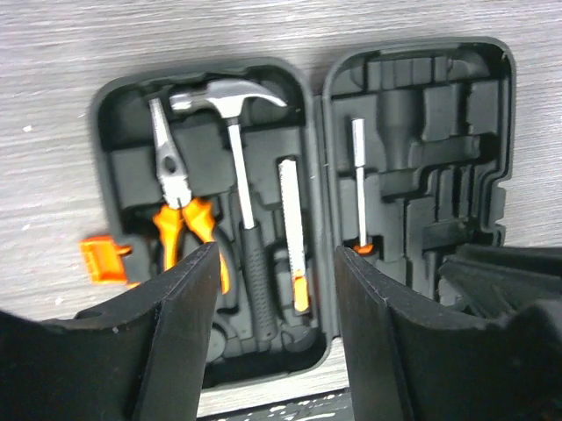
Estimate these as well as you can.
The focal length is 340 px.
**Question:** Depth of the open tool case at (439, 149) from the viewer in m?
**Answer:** About 0.274 m.

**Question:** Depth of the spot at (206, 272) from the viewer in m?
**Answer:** About 0.124 m.

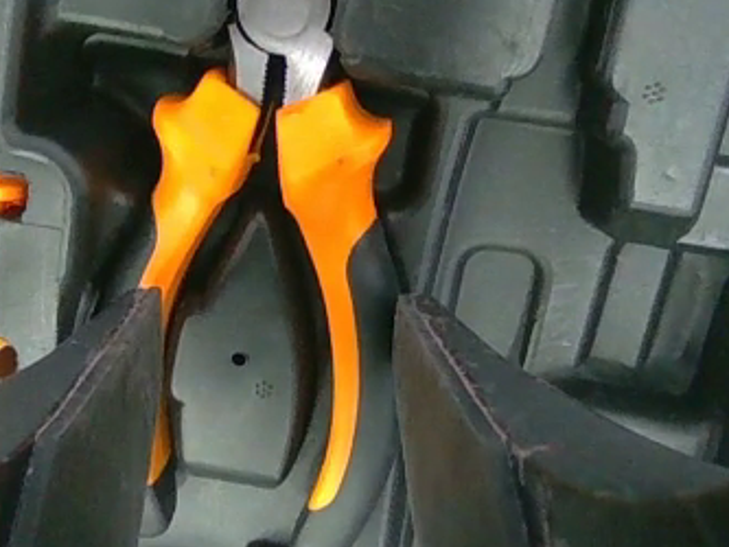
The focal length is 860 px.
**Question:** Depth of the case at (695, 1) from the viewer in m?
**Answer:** About 0.132 m.

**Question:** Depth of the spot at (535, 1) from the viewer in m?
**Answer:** About 0.131 m.

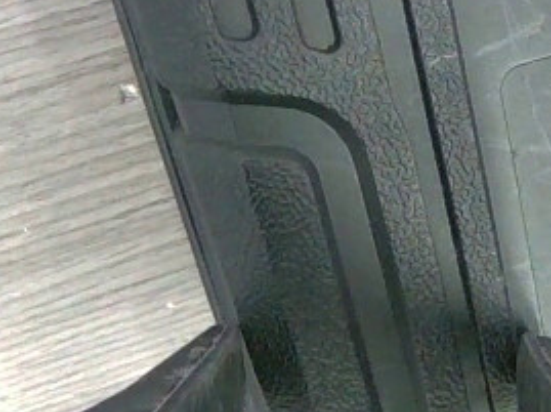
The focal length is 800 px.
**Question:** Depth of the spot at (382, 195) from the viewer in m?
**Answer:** About 0.132 m.

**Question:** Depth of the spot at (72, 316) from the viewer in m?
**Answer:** About 0.201 m.

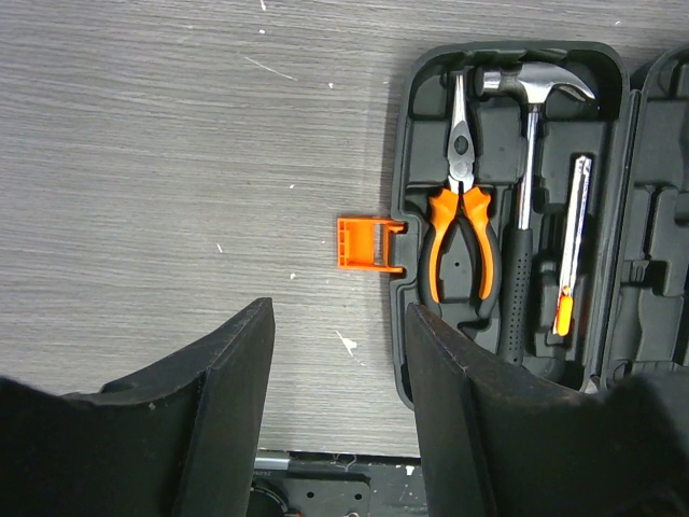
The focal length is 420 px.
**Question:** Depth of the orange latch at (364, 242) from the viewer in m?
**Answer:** About 0.304 m.

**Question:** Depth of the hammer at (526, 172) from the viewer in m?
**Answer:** About 0.276 m.

